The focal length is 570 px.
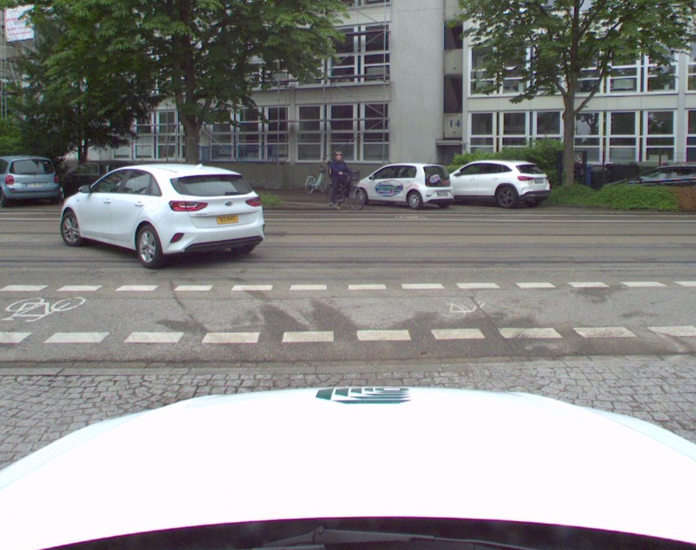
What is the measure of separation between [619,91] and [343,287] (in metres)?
28.4

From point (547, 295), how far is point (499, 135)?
2591cm

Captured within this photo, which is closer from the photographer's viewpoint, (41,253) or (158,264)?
(158,264)

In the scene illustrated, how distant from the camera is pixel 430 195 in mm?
17506

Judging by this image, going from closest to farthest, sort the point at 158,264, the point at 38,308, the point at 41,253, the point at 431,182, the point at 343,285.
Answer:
the point at 38,308 → the point at 343,285 → the point at 158,264 → the point at 41,253 → the point at 431,182

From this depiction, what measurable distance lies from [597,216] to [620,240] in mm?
5770

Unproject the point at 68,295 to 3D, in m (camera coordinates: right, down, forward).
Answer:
(-3.31, 0.21, 6.93)

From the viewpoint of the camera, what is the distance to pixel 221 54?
17.9 m

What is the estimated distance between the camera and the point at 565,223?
13.8 metres

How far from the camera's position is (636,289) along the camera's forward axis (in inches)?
276

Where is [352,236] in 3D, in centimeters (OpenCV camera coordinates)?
(10, -77, 1130)

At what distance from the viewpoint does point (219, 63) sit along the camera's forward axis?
18.7 m

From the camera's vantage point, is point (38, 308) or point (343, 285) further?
point (343, 285)

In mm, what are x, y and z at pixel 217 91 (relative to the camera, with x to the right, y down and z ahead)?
(-4646, -6423, 19460)

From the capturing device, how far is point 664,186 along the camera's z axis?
18.0 meters

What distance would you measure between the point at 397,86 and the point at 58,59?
1420 cm

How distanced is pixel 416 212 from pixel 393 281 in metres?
9.92

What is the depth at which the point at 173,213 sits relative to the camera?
776 centimetres

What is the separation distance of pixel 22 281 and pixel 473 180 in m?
14.8

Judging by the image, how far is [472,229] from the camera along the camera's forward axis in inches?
491

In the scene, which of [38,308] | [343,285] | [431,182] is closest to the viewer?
[38,308]

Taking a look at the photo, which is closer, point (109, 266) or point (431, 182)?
point (109, 266)

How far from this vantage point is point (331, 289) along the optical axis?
7.12 metres
